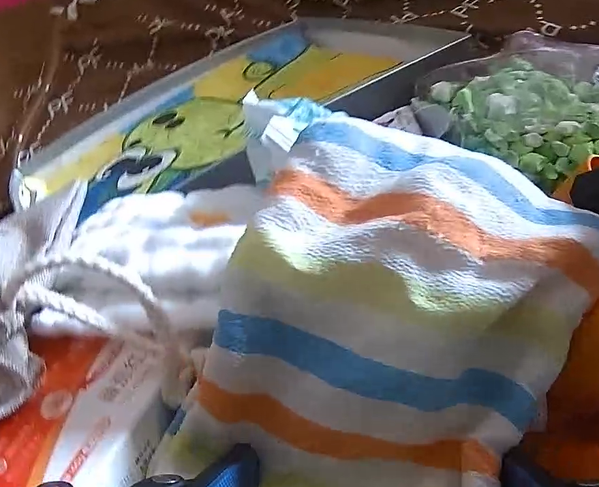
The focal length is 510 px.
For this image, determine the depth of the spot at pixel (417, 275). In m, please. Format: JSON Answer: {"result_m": 0.131}
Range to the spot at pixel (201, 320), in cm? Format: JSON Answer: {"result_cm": 15.9}
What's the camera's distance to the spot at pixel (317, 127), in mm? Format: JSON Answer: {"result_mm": 171}
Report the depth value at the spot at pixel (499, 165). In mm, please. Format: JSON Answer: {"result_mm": 162}
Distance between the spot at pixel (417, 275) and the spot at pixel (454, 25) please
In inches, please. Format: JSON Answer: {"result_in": 16.2}
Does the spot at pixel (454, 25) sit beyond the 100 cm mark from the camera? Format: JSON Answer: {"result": false}
